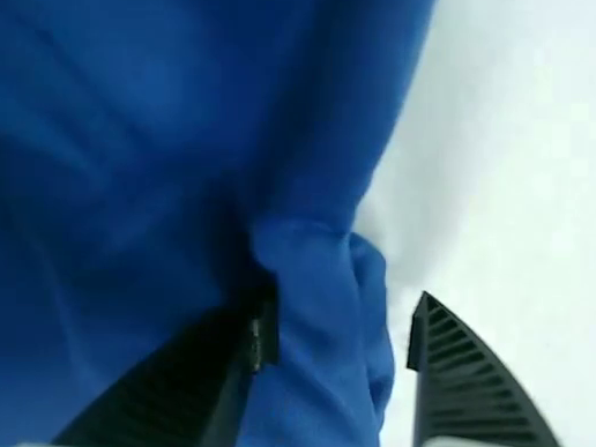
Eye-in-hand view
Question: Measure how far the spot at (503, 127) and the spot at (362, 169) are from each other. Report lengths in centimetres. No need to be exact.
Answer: 3 centimetres.

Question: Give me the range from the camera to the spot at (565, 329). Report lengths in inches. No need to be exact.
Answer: 5 inches.

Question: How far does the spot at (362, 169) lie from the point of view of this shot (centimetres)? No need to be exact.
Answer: 11 centimetres.

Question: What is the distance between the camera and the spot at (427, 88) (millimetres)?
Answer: 107 millimetres.

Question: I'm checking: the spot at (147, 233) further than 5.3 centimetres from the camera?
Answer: Yes.

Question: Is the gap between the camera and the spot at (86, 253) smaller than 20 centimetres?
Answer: Yes.

